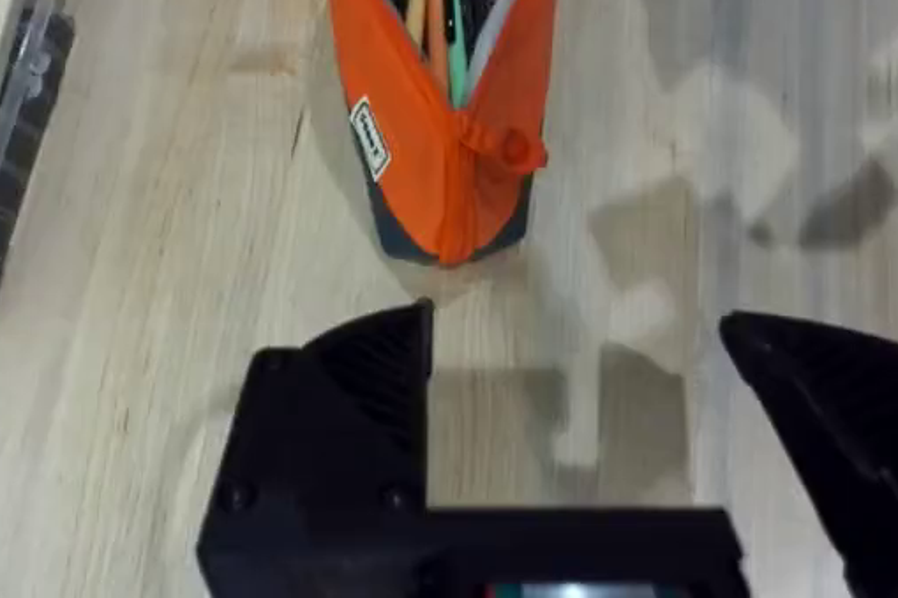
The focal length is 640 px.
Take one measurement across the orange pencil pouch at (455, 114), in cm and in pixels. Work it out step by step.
Physical size: about 9.4 cm
Opposite edges: (350, 114), (542, 114)
Size in pixels = 542 - 350 = 192 px
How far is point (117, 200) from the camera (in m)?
0.349
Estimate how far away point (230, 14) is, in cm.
37.8
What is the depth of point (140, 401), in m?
0.323
